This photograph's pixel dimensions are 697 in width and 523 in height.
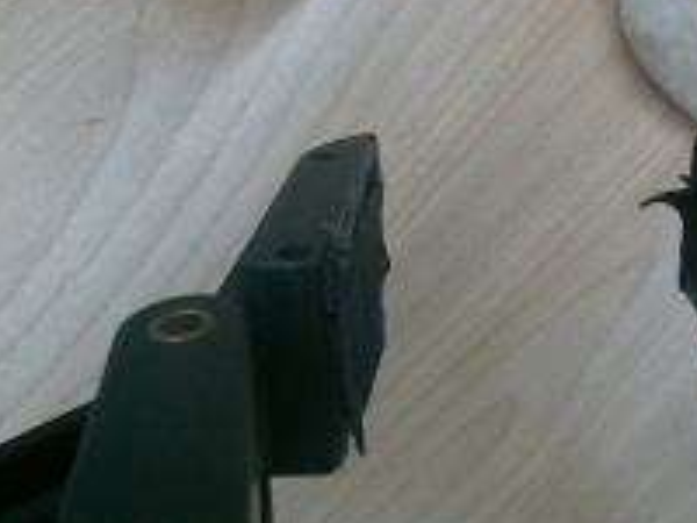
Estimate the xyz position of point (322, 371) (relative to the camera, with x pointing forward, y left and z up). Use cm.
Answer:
(8.4, 0.2, -1.2)

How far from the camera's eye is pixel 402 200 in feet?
0.604

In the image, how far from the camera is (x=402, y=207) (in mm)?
184

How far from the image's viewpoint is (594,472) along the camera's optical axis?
0.572 ft

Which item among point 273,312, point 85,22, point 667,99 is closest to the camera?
point 273,312

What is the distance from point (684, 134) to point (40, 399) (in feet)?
0.549

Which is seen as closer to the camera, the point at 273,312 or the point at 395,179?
the point at 273,312

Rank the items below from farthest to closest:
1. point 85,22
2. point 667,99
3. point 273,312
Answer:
point 85,22, point 667,99, point 273,312

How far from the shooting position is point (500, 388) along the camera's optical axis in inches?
7.03

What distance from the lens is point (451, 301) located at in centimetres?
18.1

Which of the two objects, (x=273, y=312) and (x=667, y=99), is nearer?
(x=273, y=312)

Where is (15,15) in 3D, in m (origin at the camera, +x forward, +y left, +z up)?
(0.201, 0.082, 0.062)

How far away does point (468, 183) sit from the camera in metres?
0.182

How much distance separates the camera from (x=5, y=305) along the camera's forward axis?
19.8 cm

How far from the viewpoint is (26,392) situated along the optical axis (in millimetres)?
196

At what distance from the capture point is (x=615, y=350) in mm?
175

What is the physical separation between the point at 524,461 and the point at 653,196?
70mm

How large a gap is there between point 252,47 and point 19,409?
0.102 meters

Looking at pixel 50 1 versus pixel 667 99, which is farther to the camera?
pixel 50 1

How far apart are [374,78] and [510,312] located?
66 mm

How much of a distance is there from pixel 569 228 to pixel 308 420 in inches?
4.35

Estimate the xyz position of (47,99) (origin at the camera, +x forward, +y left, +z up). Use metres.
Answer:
(0.199, 0.073, 0.040)
